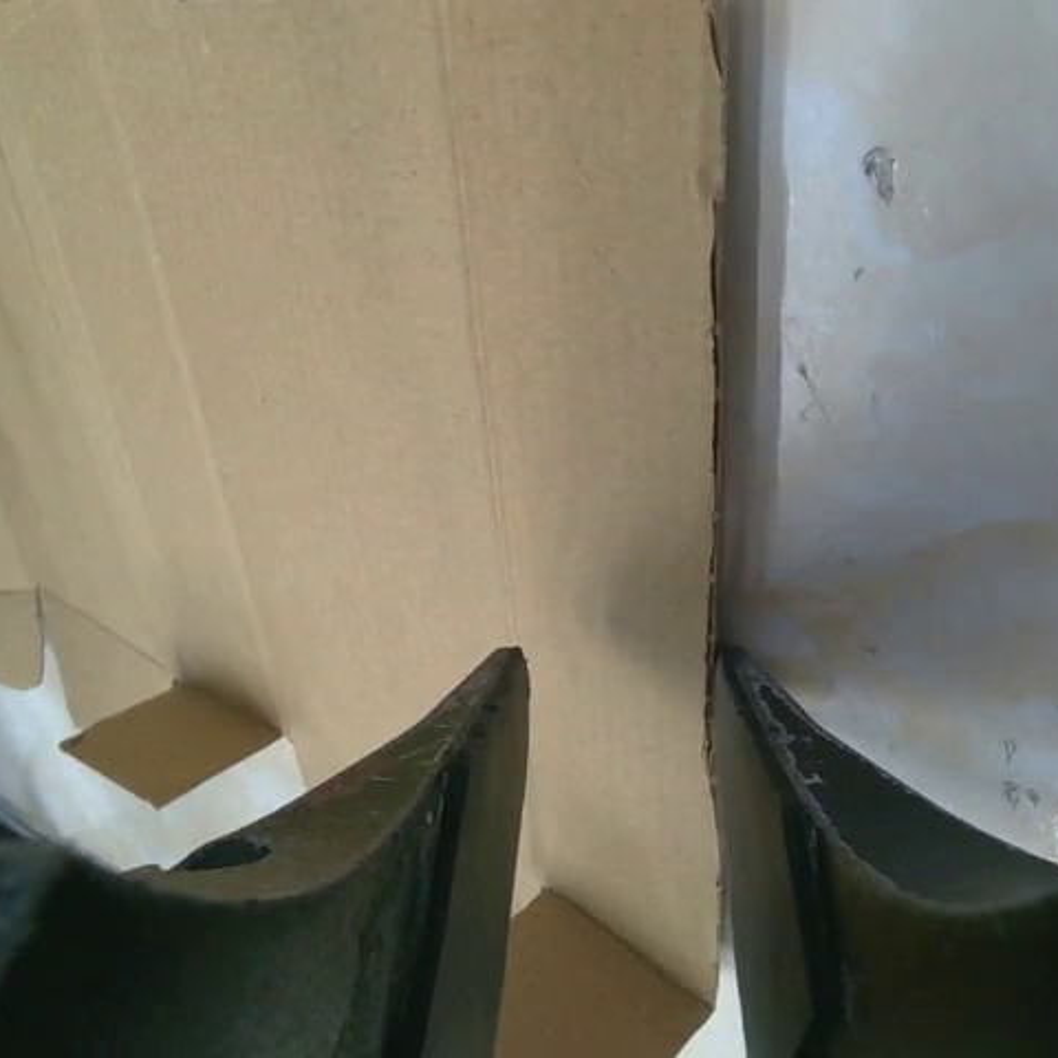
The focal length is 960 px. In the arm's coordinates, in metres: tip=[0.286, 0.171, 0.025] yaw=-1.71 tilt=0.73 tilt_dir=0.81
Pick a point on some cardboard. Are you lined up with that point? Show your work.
Cardboard: pixel (228, 270)
Spot straight below the gripper: (658, 637)
Error right in the picture: about -0.103 m
Error up in the picture: about 0.047 m
Picture right, in the arm's axes = (cos(yaw), sin(yaw)) = (cos(-1.71), sin(-1.71)) = (-0.139, -0.990)
Picture up, in the arm's axes = (-sin(yaw), cos(yaw)) = (0.990, -0.139)
Move = error right * picture right + error up * picture up = -0.103 * (-0.139, -0.990) + 0.047 * (0.990, -0.139) = (0.061, 0.095) m
Target = tip + move = (0.286, 0.171) + (0.061, 0.095) = (0.347, 0.266) m
Distance to move = sqrt(0.061^2 + 0.095^2) = 0.113 m
Lined up (within 0.02 m)? 0.113 >= 0.02, so no
